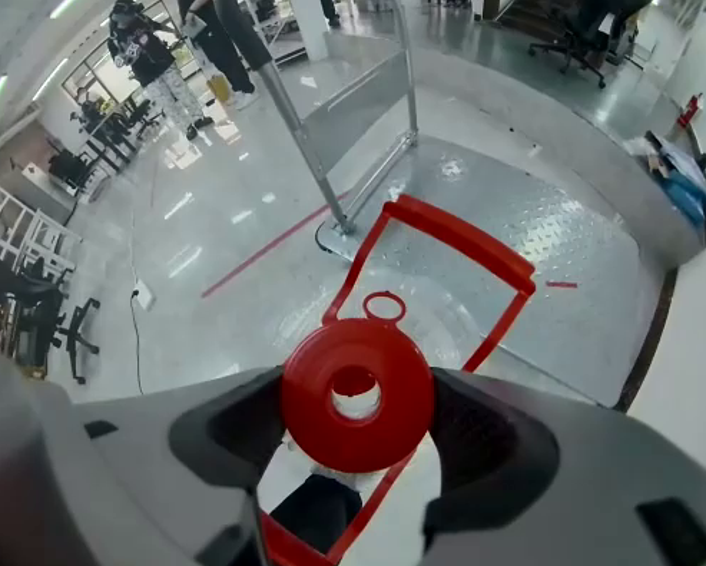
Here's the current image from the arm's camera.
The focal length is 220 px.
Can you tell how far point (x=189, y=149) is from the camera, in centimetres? 150.1
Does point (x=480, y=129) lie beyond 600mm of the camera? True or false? true
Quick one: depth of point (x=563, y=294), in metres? 0.458
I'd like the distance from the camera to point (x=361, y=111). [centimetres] 42.2
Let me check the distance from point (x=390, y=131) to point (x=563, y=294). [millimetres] 1116
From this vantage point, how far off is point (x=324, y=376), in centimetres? 7.9
